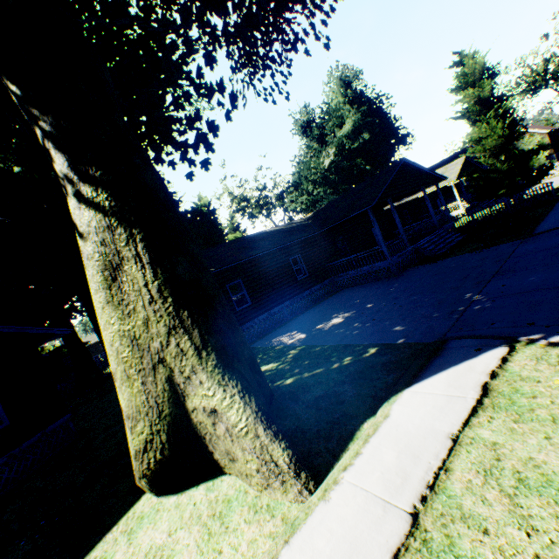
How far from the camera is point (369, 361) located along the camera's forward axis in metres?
7.53

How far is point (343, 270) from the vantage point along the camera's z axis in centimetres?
1944

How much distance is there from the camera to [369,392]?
6074mm

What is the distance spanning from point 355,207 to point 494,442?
50.1ft

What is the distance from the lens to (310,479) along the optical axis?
4199mm

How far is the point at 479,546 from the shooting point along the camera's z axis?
2646 mm

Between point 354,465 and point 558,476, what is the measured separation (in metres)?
2.32

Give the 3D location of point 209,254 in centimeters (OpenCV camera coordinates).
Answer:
(-461, -163, 1833)

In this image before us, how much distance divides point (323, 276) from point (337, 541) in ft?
57.0

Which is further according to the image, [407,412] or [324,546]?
[407,412]

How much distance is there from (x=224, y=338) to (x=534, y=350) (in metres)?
5.72

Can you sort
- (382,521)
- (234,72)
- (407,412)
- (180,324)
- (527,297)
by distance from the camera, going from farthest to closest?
(234,72) > (527,297) > (180,324) > (407,412) > (382,521)

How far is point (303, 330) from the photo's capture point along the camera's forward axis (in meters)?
13.5

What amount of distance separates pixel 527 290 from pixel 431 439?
5976 mm

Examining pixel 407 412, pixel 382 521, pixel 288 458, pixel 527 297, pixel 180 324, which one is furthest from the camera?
pixel 527 297

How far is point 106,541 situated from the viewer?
502 centimetres

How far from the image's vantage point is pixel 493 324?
6531mm

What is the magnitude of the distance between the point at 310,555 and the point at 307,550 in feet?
0.21

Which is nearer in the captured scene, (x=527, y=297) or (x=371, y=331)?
(x=527, y=297)

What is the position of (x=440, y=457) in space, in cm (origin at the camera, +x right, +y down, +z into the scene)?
(215, 237, 373)

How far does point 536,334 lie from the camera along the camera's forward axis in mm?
5508

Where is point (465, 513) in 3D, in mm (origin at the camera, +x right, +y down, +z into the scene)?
(1969, 2478, 2965)

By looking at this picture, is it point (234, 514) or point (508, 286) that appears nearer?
point (234, 514)
